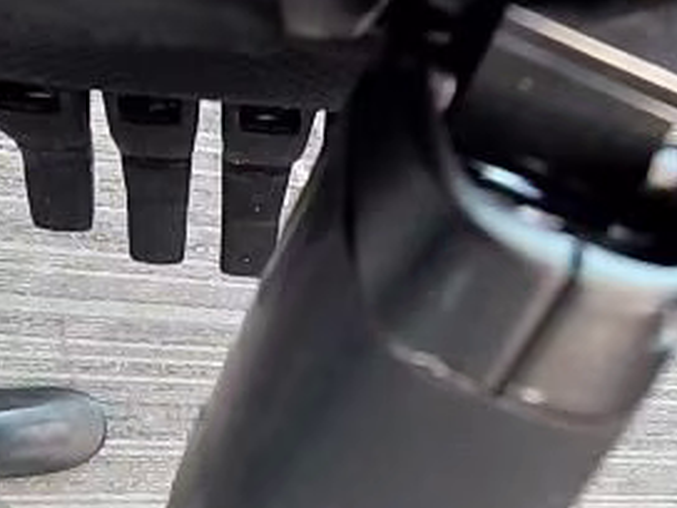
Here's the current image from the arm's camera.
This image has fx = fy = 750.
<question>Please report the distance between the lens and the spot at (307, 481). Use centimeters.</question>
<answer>6.4 cm</answer>
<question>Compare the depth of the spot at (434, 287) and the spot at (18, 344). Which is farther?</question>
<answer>the spot at (18, 344)</answer>
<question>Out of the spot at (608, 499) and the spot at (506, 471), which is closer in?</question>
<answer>the spot at (506, 471)</answer>
